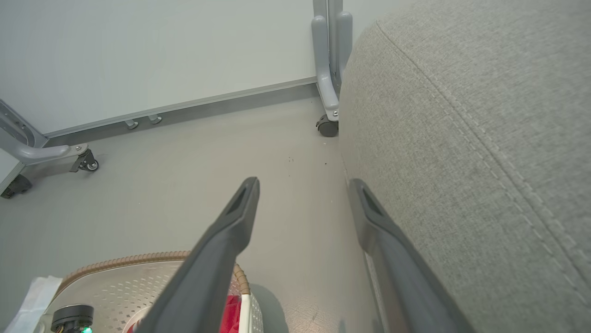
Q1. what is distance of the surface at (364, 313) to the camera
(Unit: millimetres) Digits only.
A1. 350

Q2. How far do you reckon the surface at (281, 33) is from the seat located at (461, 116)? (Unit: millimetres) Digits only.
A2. 567

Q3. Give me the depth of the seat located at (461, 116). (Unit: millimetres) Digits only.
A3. 140

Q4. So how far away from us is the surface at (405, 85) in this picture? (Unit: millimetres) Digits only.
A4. 188

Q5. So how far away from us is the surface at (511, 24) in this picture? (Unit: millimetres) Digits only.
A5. 158

